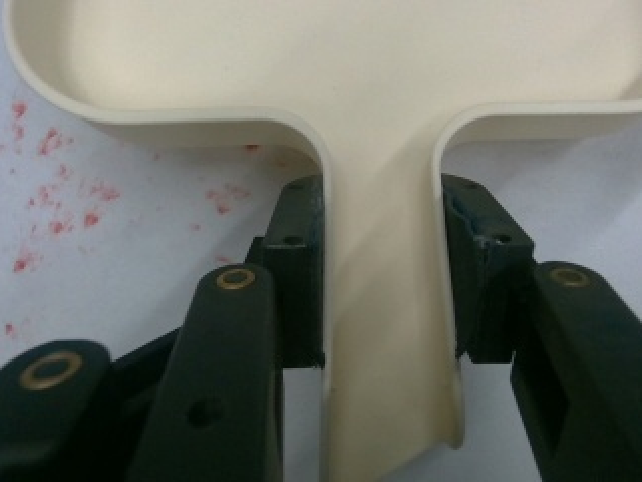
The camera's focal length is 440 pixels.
<question>Point to the pan, then give the depth in m.</question>
<answer>(370, 61), 0.114 meters</answer>
